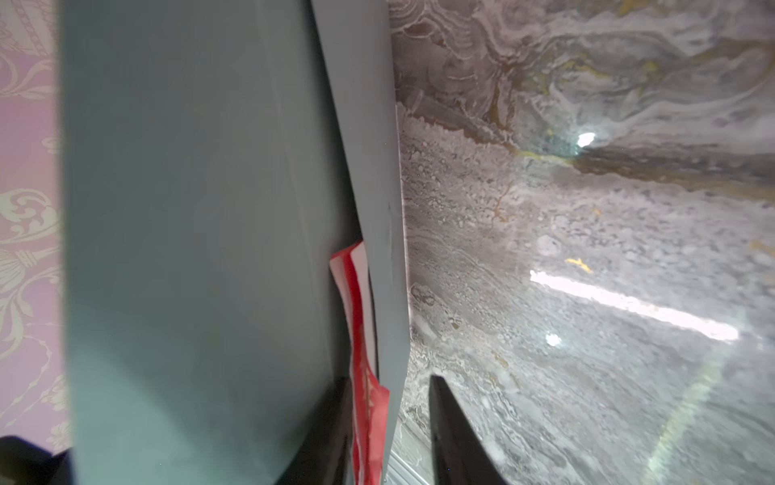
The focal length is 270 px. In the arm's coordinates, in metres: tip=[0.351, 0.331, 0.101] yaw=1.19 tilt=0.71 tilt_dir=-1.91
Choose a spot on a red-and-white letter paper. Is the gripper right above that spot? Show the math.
Red-and-white letter paper: at (360, 336)
Where the gripper would land: (491, 274)
Error right in the image ≈ -0.014 m
Error up in the image ≈ 0.016 m (as if seen from straight overhead; perspective puts the point's pixel below the landing spot)
Image right, in the arm's axes = (cos(yaw), sin(yaw)) = (cos(1.19), sin(1.19)) = (0.372, 0.928)
Image up, in the arm's axes = (-sin(yaw), cos(yaw)) = (-0.928, 0.372)
Move = error right · image right + error up · image up = -0.014 · (0.372, 0.928) + 0.016 · (-0.928, 0.372) = (-0.020, -0.007) m
Target = tip + move = (0.351, 0.331) + (-0.020, -0.007) = (0.331, 0.324) m
Distance to move = √((-0.020)² + (-0.007)²) = 0.021 m
Lined up (within 0.02 m)? 0.021 ≥ 0.02, so no
